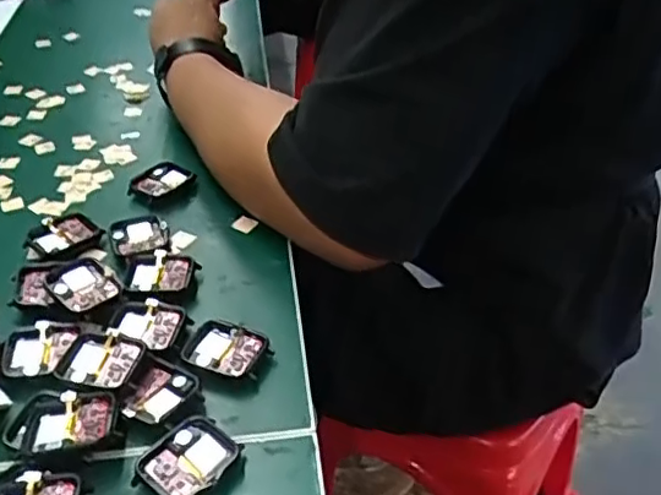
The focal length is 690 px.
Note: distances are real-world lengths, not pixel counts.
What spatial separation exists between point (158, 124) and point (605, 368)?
0.469 m

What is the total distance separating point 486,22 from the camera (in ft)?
1.203

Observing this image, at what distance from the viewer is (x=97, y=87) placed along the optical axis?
671 millimetres

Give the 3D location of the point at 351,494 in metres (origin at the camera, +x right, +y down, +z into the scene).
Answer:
(0.038, 0.436, 1.218)

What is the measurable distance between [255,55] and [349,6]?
0.385m

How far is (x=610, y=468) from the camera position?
1193mm

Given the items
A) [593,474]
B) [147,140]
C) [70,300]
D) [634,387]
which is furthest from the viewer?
[634,387]

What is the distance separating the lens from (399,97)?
367mm

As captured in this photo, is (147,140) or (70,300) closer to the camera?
(70,300)

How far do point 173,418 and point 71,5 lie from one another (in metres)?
0.711

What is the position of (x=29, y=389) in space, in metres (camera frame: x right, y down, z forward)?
(-0.159, 0.075, 0.364)

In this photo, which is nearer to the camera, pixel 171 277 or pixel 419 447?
pixel 171 277

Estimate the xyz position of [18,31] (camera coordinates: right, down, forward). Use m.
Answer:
(-0.353, -0.245, 0.780)

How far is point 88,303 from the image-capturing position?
1.353 ft

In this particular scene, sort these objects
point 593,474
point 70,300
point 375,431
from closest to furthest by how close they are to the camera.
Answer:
point 70,300 < point 375,431 < point 593,474

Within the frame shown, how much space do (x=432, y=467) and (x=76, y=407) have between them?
0.496 meters

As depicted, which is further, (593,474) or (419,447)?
(593,474)

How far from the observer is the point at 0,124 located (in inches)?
24.28

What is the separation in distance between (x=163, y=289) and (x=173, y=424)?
104 millimetres

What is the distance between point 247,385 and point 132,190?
21.3 centimetres

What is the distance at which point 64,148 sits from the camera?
581 millimetres

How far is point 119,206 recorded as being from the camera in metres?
0.509

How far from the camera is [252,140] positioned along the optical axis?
45.5 cm
